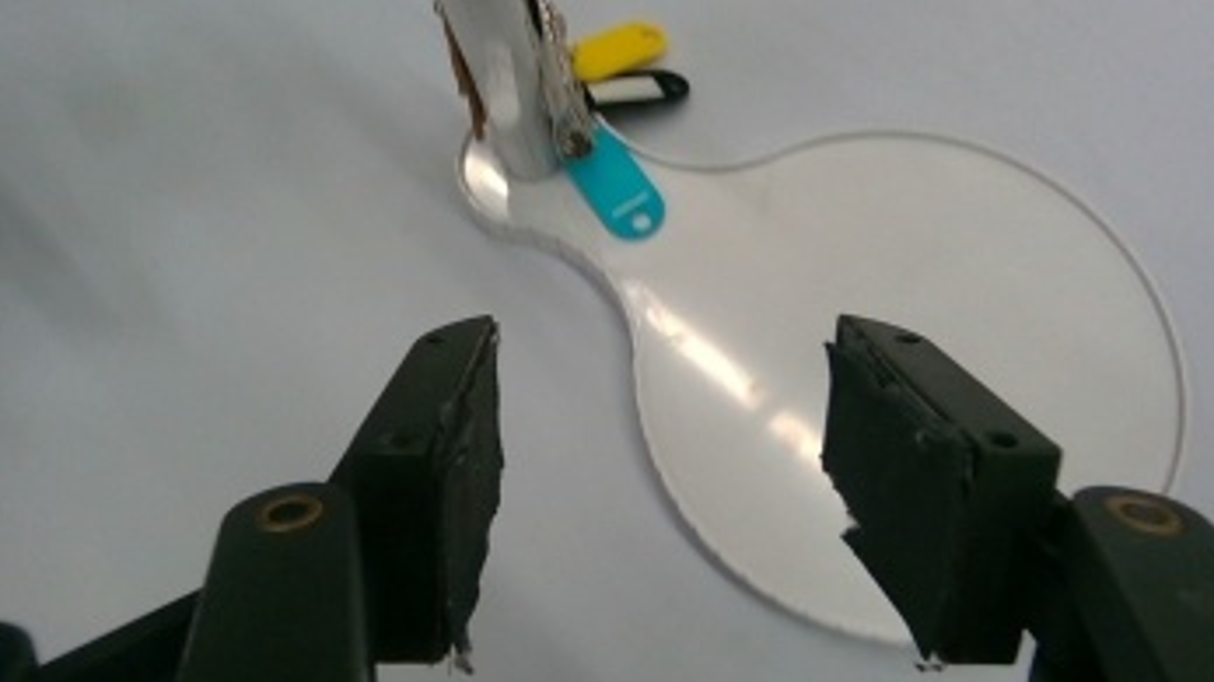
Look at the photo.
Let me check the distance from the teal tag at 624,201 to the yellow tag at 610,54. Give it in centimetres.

6.3 cm

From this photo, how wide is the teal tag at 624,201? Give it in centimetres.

2.3 cm

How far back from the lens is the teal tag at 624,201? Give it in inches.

10.6 in

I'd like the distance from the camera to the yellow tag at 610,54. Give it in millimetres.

290 mm

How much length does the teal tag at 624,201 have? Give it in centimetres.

3.8 cm

